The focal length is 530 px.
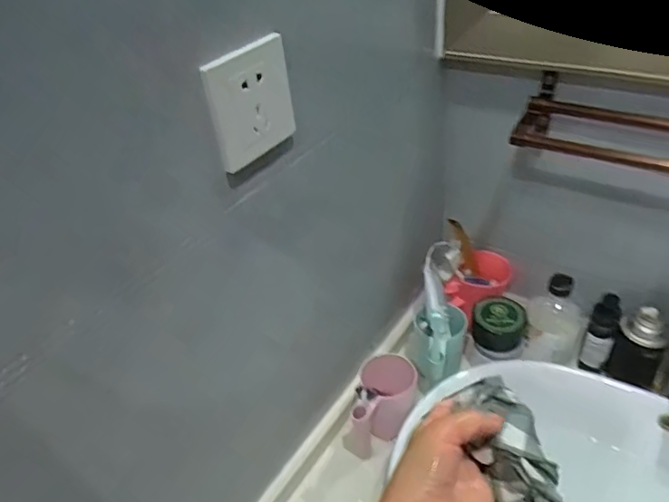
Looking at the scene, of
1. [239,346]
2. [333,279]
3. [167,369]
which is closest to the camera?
[167,369]

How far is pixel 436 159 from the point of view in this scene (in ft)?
2.443

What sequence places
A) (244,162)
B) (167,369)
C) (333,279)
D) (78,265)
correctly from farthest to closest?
(333,279)
(167,369)
(244,162)
(78,265)

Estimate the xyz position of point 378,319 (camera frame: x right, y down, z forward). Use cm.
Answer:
(6.7, 10.4, 80.2)

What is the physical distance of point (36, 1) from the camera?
0.616 feet

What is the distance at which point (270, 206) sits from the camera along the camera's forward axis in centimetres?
51.2

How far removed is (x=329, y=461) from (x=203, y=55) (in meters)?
0.549

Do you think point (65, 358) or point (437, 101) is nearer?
point (65, 358)

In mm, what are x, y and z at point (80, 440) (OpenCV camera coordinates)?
(-218, 163, 452)

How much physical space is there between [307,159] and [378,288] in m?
0.289

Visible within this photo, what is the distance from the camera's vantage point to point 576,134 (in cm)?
67.6

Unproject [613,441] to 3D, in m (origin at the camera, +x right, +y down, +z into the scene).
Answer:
(0.367, 0.251, 0.696)

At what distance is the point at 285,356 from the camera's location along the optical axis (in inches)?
26.13

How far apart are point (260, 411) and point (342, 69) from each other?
42.1 centimetres

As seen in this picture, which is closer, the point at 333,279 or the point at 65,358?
the point at 65,358

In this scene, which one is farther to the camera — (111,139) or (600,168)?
(600,168)

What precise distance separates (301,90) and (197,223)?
0.165 meters

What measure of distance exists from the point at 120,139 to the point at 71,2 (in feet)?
0.286

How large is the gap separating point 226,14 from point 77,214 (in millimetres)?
192

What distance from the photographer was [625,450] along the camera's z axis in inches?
27.13

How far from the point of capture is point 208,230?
0.449m

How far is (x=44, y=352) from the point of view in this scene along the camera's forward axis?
353 mm

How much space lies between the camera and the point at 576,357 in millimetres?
804
